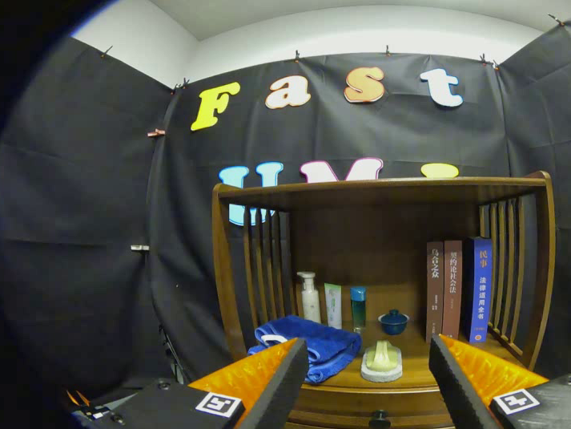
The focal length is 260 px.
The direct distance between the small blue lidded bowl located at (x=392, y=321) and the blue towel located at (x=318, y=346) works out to 0.215 meters.
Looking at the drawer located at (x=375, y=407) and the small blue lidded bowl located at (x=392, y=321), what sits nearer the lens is the drawer.
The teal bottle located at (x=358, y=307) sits 0.586 meters from the camera.
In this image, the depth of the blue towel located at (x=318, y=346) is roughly 0.424 meters.
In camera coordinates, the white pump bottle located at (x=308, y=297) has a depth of 0.630 meters.
